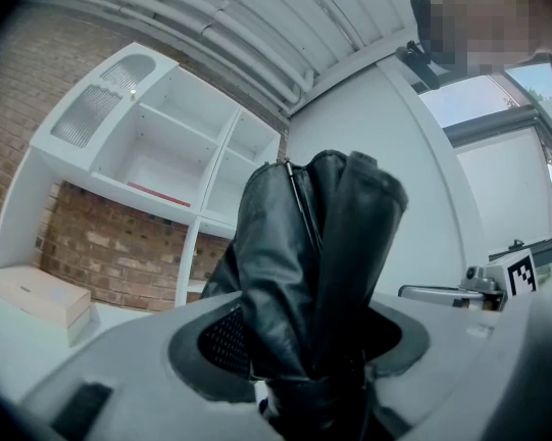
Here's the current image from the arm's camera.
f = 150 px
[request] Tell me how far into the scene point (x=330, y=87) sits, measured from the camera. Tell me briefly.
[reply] Somewhere near 1143 millimeters.
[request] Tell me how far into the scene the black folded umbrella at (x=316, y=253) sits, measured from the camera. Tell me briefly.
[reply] Somewhere near 90 millimeters.
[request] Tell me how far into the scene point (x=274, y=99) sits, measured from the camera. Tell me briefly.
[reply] Somewhere near 1216 millimeters.
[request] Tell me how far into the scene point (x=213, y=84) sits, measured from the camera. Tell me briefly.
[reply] Somewhere near 986 millimeters.
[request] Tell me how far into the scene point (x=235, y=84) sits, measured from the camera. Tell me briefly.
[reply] Somewhere near 1134 millimeters.
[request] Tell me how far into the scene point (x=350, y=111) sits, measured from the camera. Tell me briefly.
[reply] Somewhere near 943 millimeters.
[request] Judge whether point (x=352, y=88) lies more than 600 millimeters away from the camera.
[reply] yes
